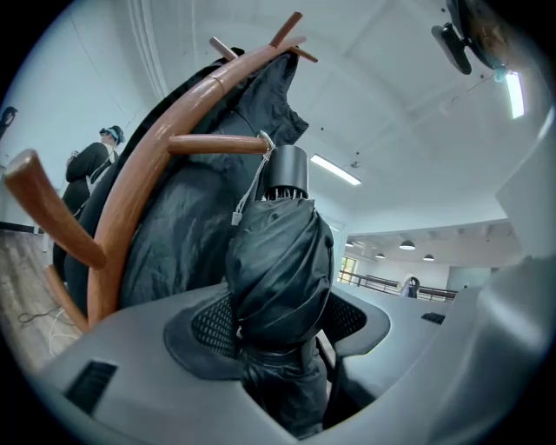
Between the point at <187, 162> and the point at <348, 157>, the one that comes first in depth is the point at <187, 162>.
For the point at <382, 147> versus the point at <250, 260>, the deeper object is the point at <382, 147>.
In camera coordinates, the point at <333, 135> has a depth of 2.61 metres.
